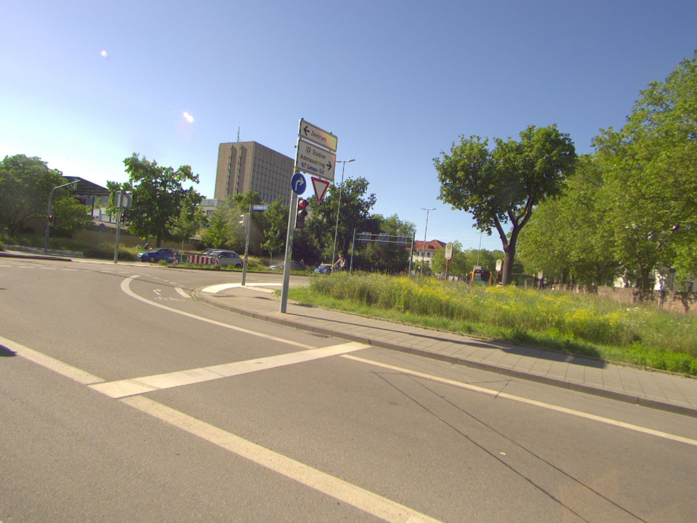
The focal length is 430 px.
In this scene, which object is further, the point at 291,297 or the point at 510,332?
the point at 291,297

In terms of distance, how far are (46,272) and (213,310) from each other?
8015 mm

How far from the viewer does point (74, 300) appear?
1022cm

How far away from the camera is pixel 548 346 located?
1081cm

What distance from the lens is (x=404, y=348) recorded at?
927cm

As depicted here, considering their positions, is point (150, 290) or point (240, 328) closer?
point (240, 328)

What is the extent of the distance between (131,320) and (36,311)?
1.72 meters

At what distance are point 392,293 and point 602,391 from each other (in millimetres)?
7819

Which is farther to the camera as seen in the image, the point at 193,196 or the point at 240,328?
the point at 193,196

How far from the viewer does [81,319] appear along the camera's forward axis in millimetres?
8122

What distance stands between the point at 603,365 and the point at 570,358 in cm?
64

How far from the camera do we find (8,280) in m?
12.1

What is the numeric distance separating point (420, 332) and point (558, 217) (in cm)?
4120

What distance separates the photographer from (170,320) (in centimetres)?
924

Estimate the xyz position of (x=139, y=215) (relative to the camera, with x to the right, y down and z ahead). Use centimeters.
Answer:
(-2462, -517, 4971)

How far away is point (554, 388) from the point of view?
24.9 ft

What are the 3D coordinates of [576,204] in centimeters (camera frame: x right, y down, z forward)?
(2041, -490, 3947)

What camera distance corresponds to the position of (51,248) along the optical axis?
133ft

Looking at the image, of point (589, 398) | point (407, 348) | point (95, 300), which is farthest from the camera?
point (95, 300)

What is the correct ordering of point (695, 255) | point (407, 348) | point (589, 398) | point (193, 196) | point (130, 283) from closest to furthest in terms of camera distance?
point (589, 398) < point (407, 348) < point (130, 283) < point (695, 255) < point (193, 196)

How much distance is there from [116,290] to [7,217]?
31.6 metres

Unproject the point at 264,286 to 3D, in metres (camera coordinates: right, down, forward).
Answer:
(-3.85, 1.13, 19.53)

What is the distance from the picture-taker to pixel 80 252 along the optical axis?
139ft
